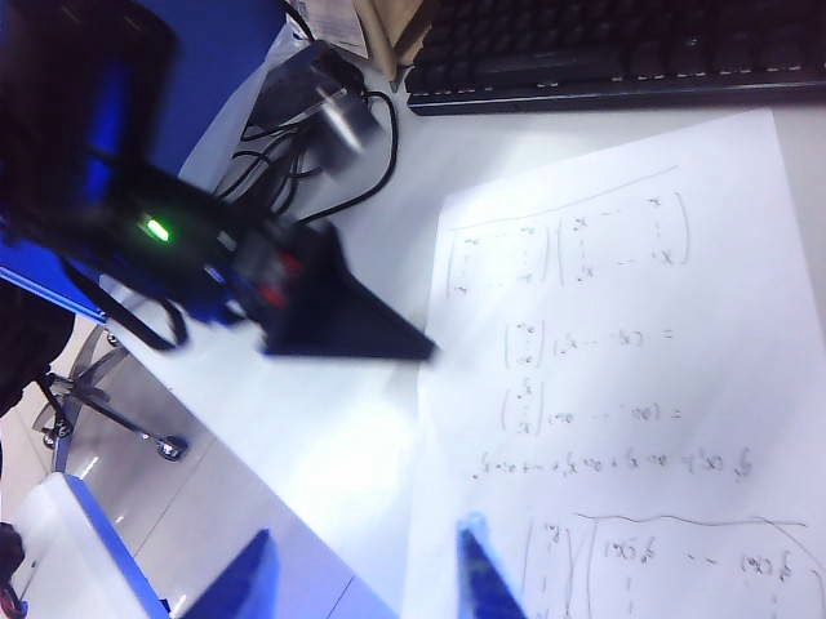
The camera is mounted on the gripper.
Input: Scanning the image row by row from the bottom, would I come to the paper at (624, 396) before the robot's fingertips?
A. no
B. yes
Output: A.
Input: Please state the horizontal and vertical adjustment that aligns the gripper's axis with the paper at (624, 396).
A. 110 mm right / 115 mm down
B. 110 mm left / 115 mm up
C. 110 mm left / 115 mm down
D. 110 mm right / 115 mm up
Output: A.
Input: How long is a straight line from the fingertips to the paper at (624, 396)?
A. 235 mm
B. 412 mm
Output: A.
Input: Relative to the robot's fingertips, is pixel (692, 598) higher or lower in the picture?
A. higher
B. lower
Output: B.
